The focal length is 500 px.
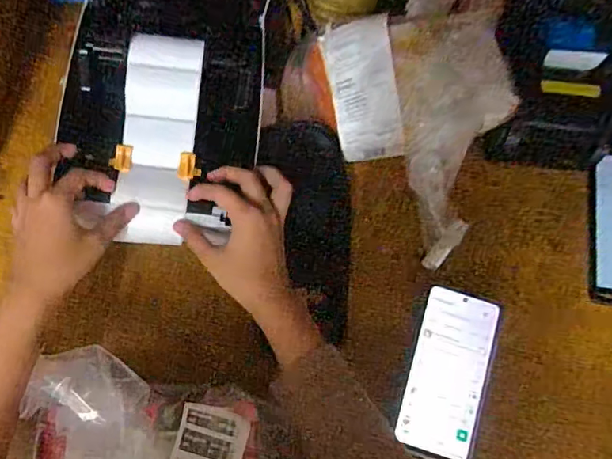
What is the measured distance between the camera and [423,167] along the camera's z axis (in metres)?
0.48

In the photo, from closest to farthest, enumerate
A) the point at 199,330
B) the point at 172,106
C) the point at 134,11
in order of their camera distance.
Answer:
the point at 199,330, the point at 172,106, the point at 134,11

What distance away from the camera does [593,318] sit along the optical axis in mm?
577

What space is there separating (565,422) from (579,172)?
25.4 centimetres

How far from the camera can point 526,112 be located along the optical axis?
1.946ft

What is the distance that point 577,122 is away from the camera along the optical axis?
0.59 meters

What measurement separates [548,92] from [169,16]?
388mm

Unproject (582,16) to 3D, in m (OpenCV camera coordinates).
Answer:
(0.272, -0.214, 0.636)

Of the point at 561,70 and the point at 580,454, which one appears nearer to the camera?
the point at 580,454

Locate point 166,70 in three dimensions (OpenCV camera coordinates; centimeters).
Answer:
(-12.4, -13.4, 42.9)

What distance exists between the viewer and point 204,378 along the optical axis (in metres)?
0.39

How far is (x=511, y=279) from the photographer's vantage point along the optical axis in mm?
580

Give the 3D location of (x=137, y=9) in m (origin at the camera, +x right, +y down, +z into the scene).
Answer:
(-0.170, -0.212, 0.492)

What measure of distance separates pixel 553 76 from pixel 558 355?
277 mm

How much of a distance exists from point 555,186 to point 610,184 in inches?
2.62

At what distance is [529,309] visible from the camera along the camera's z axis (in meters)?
0.57

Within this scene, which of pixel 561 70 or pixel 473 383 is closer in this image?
pixel 473 383

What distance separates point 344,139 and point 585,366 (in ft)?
1.08

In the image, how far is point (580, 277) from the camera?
1.917 feet

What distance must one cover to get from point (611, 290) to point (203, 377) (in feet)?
1.43

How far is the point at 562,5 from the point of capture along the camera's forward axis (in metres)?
0.65

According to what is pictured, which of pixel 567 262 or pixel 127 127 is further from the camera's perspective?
pixel 567 262

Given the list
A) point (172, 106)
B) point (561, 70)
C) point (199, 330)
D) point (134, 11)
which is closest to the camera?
point (199, 330)
